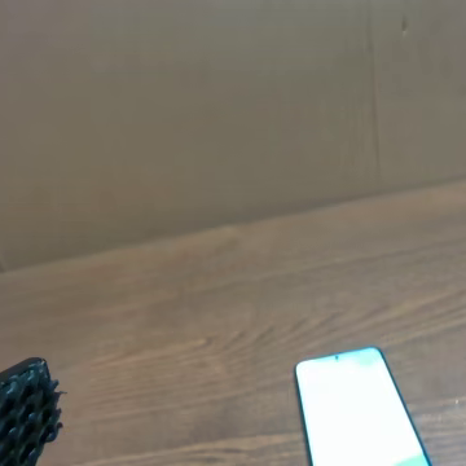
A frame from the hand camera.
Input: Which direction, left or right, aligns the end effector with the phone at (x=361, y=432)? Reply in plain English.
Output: To bring the tool in line with the phone at (x=361, y=432), nudge it right.
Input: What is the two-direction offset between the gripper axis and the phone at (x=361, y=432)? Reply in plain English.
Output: Aligning the claw with the phone at (x=361, y=432) in the gripper frame takes 7.5 centimeters right and 18.7 centimeters down.
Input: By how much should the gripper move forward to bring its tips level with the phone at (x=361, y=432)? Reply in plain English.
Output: For the fingertips to be even with the phone at (x=361, y=432), the arm must advance 13.5 centimeters.
